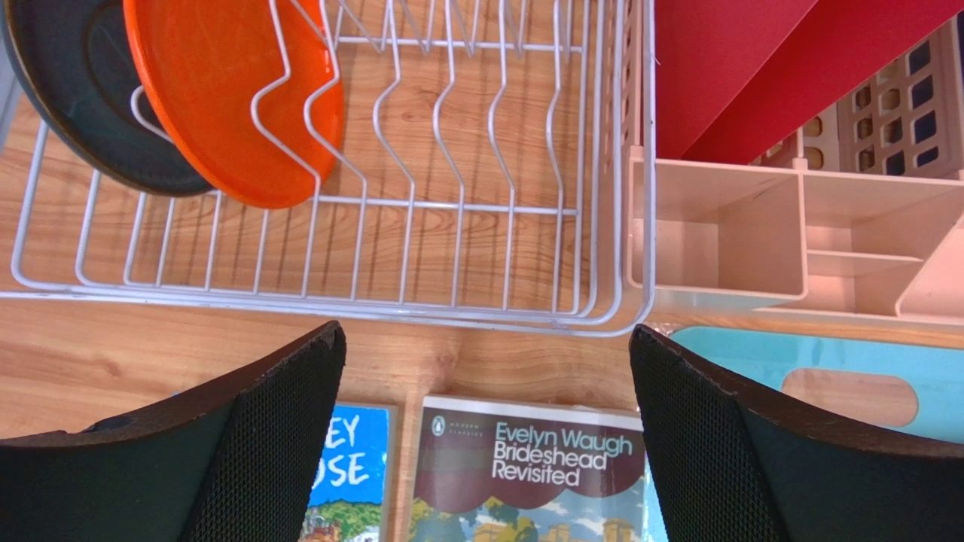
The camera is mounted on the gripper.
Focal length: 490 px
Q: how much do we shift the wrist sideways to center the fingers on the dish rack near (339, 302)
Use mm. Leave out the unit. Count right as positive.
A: -95
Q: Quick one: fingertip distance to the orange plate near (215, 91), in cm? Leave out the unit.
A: 19.4
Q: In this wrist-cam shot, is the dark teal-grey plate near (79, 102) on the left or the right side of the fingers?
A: left
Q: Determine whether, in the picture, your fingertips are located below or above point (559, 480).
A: above
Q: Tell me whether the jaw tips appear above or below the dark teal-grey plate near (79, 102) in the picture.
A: below
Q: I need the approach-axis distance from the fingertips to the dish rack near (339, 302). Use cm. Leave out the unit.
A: 10.3
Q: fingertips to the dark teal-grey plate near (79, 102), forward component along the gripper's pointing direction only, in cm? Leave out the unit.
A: 12.6
